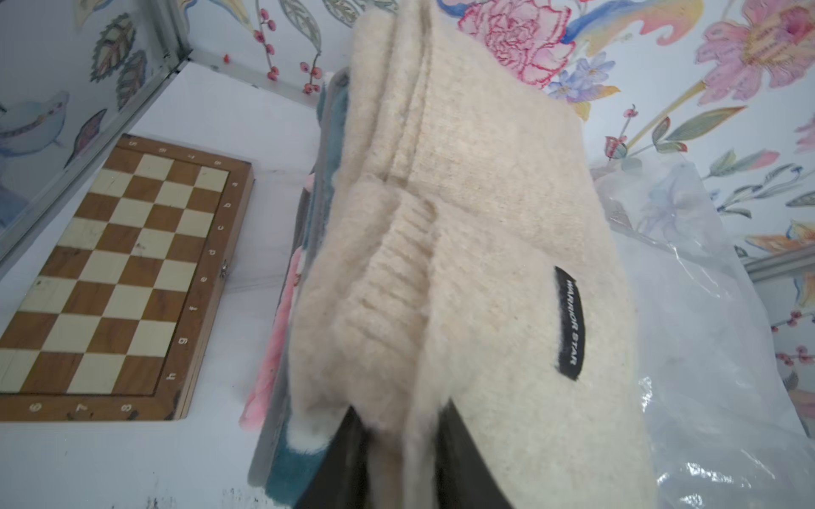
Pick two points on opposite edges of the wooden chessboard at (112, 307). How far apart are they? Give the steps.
True span ≈ 23.7 cm
Edge pixels: (80, 420), (160, 142)
Span in pixels = √((160 - 80)² + (420 - 142)²) = 289 px
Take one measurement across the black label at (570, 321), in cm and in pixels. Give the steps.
True span ≈ 5.4 cm
Edge pixels: (569, 274), (572, 379)
Span in pixels = √((572 - 569)² + (379 - 274)²) = 105 px
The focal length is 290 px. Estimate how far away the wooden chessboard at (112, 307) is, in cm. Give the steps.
Depth = focal length · true span / span in pixels = 290 · 23.7 / 289 = 23.8 cm
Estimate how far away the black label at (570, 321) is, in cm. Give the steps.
Depth = focal length · true span / span in pixels = 290 · 5.4 / 105 = 14.9 cm
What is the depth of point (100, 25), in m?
0.326
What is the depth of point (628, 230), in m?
0.564
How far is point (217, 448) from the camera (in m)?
0.240
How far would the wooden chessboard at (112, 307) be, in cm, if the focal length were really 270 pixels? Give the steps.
Depth = focal length · true span / span in pixels = 270 · 23.7 / 289 = 22.1 cm
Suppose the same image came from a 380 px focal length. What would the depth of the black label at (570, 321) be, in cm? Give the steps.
Depth = focal length · true span / span in pixels = 380 · 5.4 / 105 = 19.5 cm
